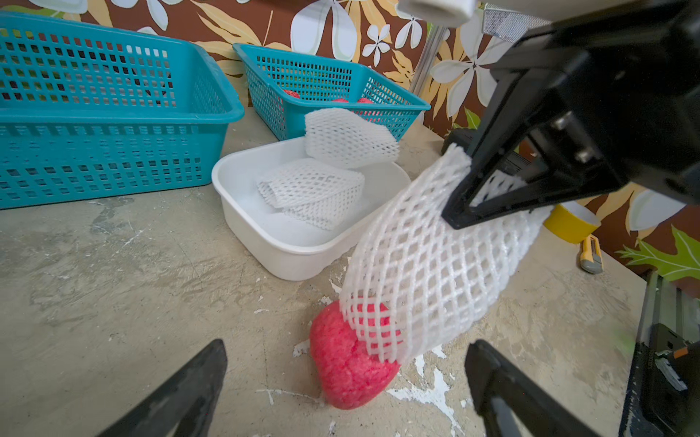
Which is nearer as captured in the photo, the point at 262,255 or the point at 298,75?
the point at 262,255

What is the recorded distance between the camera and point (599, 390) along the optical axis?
27.5cm

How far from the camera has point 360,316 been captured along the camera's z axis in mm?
159

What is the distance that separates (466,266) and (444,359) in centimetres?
15.7

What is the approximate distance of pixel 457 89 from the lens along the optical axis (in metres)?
0.753

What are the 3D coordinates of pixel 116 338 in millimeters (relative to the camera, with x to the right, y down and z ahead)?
(-178, 88, 188)

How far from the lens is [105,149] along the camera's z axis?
0.749 feet

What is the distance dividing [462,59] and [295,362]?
84.5 cm

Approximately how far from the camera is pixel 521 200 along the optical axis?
132 millimetres

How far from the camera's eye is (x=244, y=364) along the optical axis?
19.9cm

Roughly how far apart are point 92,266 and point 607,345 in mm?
599

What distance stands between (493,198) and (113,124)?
306mm

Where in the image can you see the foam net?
(427, 272)

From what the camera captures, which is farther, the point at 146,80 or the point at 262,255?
the point at 146,80

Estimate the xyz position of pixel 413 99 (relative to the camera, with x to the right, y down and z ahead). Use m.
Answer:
(0.150, -0.249, 0.561)

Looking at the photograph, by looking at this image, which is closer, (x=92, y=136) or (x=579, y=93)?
(x=579, y=93)

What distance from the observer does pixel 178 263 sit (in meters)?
0.242

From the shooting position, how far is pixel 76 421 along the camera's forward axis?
6.03 inches
